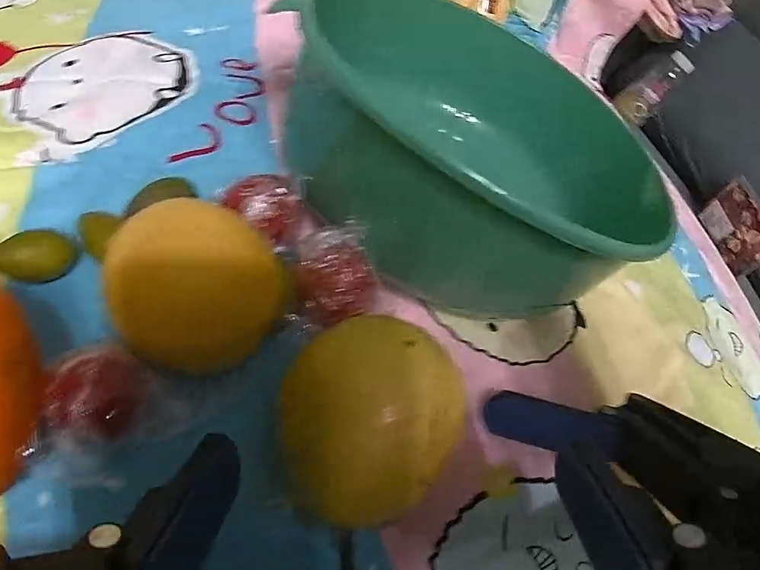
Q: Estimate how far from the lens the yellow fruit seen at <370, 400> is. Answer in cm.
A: 11.7 cm
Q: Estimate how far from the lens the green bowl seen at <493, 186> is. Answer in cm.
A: 13.1 cm
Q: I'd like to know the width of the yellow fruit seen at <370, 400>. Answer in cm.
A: 4.9 cm
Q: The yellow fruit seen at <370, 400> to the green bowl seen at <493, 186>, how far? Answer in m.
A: 0.069 m
